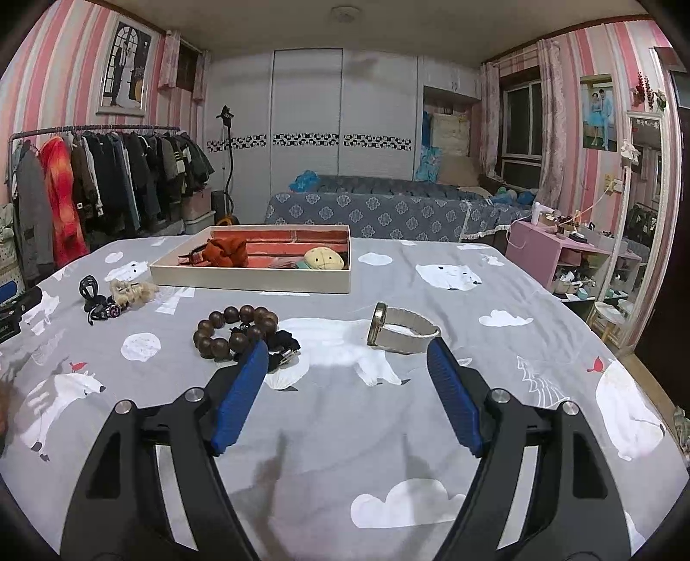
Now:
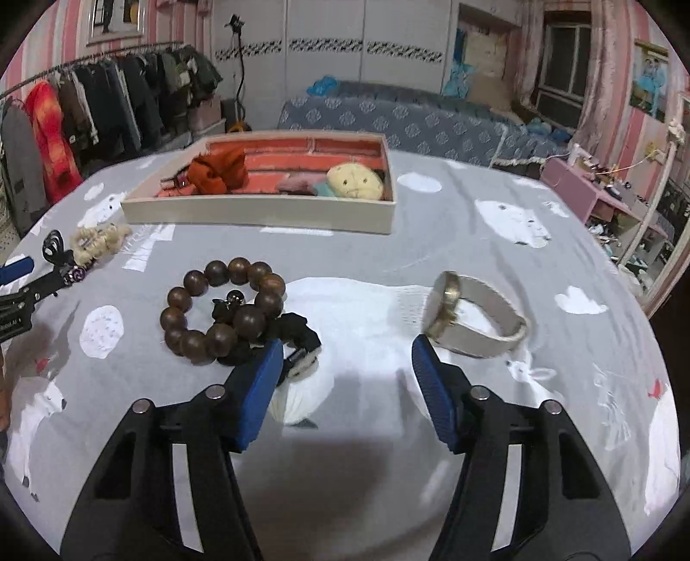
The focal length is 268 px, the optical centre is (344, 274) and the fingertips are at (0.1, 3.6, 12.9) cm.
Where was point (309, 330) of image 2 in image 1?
[293, 339]
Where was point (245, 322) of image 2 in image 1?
[254, 332]
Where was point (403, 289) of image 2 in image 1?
[355, 322]
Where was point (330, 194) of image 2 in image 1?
[306, 267]
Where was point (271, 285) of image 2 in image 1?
[269, 317]
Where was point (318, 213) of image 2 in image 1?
[298, 279]
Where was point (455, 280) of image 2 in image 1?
[382, 306]
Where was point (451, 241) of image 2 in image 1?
[393, 292]
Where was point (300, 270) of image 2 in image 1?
[288, 314]
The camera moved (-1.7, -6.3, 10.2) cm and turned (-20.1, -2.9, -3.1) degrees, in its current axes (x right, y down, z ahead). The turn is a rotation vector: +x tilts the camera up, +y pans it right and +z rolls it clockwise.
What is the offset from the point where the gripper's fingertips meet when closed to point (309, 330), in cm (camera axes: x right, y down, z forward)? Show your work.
Match in image 1: (293, 339)
Lens distortion: small
With the camera's turn undone = (293, 339) rotated by (20.1, 2.9, 3.1) degrees = (307, 241)
Shift in y = 241 - 330 = -89 px
Pixels from centre = 241 - 274 = -33 px
Depth = (focal length · move down - pixels from centre · move ahead) / shift = (268 · (-6.3) - (-33) · 10.2) / (-89) = (-1688.4 - (-336.6)) / (-89) = -1351.8 / (-89) = 15.2 cm
Right of the camera = (x - centre x) · depth / focal length = (309 - 344) · 15.2 / 268 = -2.0 cm
Down from the camera = (y - centre y) · depth / focal length = (330 - 274) · 15.2 / 268 = 3.2 cm
From the fingertips = (right, down, depth) - fingertips = (-2.0, 3.2, 15.2) - (0.1, 3.6, 12.9) = (-2.1, -0.4, 2.3) cm
If I closed now, would that point be between the fingertips? no
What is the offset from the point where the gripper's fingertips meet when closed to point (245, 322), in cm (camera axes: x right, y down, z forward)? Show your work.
Match in image 1: (254, 332)
Lens distortion: small
With the camera's turn undone = (254, 332) rotated by (20.1, 2.9, 3.1) degrees = (269, 232)
Shift in y = 232 - 322 = -90 px
Pixels from centre = 232 - 274 = -42 px
Depth = (focal length · move down - pixels from centre · move ahead) / shift = (268 · (-6.3) - (-42) · 10.2) / (-90) = (-1688.4 - (-428.4)) / (-90) = -1260 / (-90) = 14.0 cm
Right of the camera ≈ -5.5 cm
Down from the camera ≈ 2.6 cm
From the fingertips = (right, down, depth) - fingertips = (-5.5, 2.6, 14.0) - (0.1, 3.6, 12.9) = (-5.6, -1.0, 1.1) cm
If I closed now, would that point be between the fingertips? no
